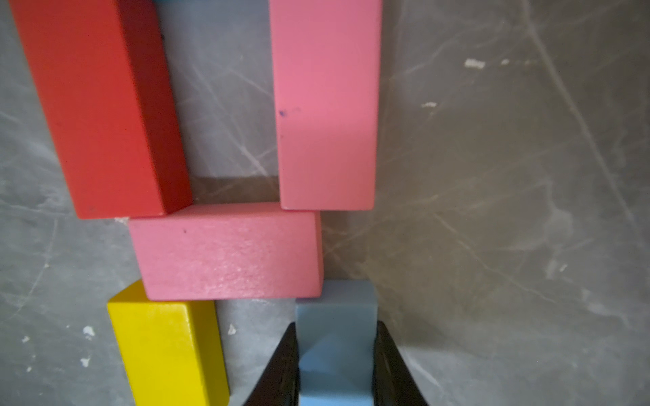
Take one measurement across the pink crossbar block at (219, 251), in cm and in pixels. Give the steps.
True span ≈ 6.3 cm
Edges: (135, 253), (322, 249)
Span in pixels = √((322 − 135)² + (253 − 249)²) = 187 px
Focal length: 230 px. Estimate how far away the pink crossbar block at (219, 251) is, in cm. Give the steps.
Depth = focal length × true span ÷ span in pixels = 230 × 6.3 ÷ 187 = 7.7 cm
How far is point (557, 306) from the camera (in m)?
0.092
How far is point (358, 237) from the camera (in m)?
0.088
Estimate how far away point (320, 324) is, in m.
0.080
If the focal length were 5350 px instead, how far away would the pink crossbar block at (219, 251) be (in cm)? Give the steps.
Depth = focal length × true span ÷ span in pixels = 5350 × 6.3 ÷ 187 = 180.2 cm
